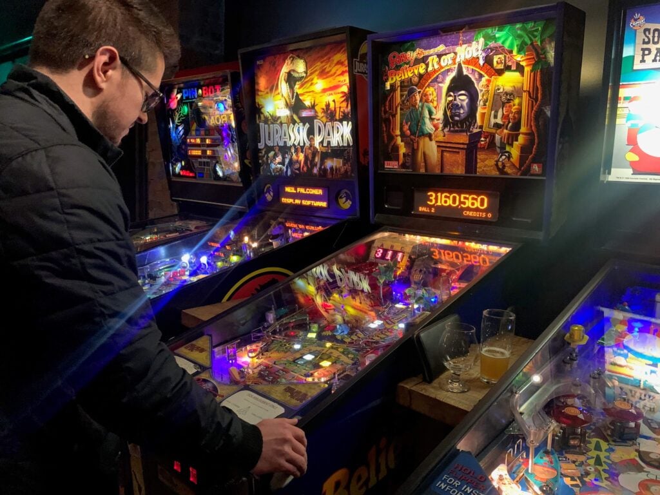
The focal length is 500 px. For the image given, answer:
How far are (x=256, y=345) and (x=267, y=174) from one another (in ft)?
4.64

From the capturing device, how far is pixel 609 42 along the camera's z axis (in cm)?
168

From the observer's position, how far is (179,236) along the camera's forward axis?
3119 millimetres

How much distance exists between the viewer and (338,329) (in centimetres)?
203

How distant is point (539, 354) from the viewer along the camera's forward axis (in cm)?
142

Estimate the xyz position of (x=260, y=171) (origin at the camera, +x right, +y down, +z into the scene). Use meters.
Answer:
(-0.43, -0.47, 3.11)

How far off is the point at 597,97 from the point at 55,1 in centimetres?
208

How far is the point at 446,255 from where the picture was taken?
7.38 feet

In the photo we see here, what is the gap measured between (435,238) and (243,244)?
130 cm

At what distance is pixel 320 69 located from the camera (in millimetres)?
2625

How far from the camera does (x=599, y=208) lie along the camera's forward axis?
7.04 feet

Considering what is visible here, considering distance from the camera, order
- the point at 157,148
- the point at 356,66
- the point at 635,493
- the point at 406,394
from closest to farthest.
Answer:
the point at 635,493, the point at 406,394, the point at 356,66, the point at 157,148

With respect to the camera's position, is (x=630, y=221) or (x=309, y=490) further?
(x=630, y=221)

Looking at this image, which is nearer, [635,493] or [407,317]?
[635,493]

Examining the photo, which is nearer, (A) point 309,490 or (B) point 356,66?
(A) point 309,490

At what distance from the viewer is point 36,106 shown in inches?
37.8

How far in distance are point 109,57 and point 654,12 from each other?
1634 millimetres

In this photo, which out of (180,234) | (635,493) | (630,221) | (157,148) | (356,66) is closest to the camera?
(635,493)

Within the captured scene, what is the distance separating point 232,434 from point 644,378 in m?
1.32

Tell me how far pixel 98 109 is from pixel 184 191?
2832mm

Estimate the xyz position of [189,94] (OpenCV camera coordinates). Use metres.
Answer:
(-1.00, -1.09, 3.53)

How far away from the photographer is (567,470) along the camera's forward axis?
1.26 m

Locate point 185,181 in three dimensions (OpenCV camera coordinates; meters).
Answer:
(-1.11, -0.51, 3.82)
